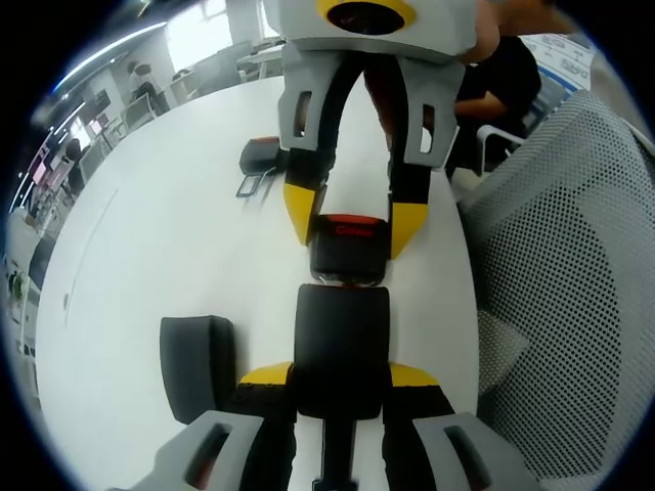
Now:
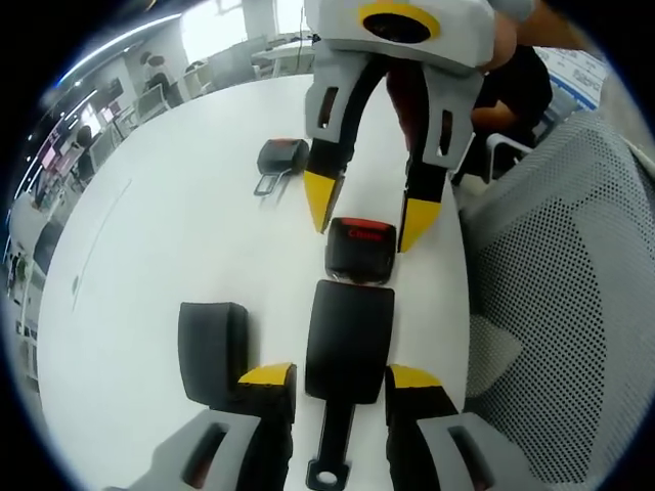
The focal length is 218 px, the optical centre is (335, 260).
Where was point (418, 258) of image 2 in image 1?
[413, 255]
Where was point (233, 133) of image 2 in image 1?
[217, 137]
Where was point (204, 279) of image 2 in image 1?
[187, 290]
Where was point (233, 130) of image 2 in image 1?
[217, 134]
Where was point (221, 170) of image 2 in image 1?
[204, 174]
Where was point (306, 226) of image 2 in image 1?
[290, 232]
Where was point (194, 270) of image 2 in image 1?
[178, 281]
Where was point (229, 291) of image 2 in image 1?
[213, 301]
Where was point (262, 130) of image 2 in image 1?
[245, 132]
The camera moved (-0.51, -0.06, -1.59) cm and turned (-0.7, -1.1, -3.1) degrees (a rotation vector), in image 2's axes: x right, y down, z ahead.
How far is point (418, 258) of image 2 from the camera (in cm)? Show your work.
Same point in image 1: (413, 255)
Lens distortion: small
Corrected for the turn = (413, 255) rotated by (0.7, 1.1, 3.1) degrees = (418, 257)
Parallax in y = 257 − 258 = -1 px, too small to triangulate
Depth by eye ≈ 18.7 cm
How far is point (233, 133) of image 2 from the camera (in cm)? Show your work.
Same point in image 1: (217, 137)
Lens distortion: too large to triangulate
Depth by eye ≈ 29.2 cm
